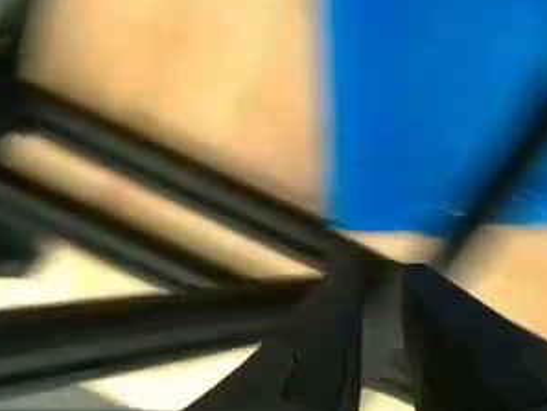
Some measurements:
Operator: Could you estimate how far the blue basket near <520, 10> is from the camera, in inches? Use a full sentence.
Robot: The distance between the lens and the blue basket near <520, 10> is 9.2 in.
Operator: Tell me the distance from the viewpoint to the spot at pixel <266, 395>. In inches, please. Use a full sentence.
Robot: The spot at pixel <266, 395> lies at roughly 2.4 in from the camera.
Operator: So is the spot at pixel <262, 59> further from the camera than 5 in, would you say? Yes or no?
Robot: yes
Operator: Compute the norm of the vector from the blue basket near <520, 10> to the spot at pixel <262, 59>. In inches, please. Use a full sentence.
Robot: Measured in 3D, the distance from the blue basket near <520, 10> to the spot at pixel <262, 59> is 4.8 in.
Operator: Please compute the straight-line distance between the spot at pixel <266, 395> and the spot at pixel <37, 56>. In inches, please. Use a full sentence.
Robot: The spot at pixel <37, 56> lies at a distance from the spot at pixel <266, 395> of about 11.8 in.
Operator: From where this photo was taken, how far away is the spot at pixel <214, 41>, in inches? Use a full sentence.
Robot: The spot at pixel <214, 41> is at a depth of 11.5 in.
